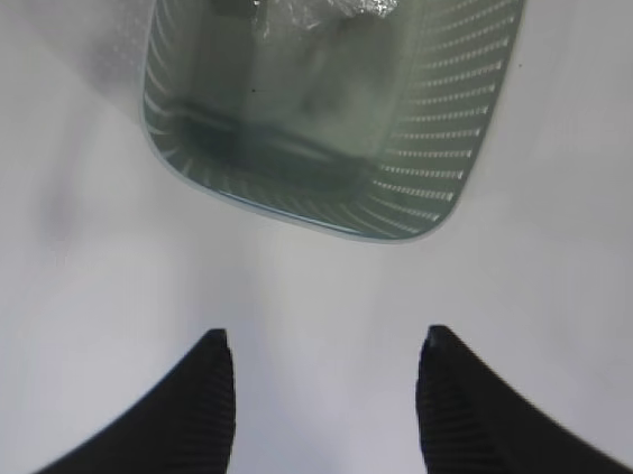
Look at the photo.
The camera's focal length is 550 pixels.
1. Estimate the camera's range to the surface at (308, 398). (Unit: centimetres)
The distance between the lens and the surface at (308, 398) is 34.0 cm.
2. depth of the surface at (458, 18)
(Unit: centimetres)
Seen from the camera, the surface at (458, 18) lies at a depth of 30.6 cm.
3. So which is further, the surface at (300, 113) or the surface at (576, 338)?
Out of the surface at (300, 113) and the surface at (576, 338), the one further from the camera is the surface at (576, 338).
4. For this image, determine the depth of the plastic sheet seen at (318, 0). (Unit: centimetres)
The distance from the camera to the plastic sheet seen at (318, 0) is 28.9 cm.
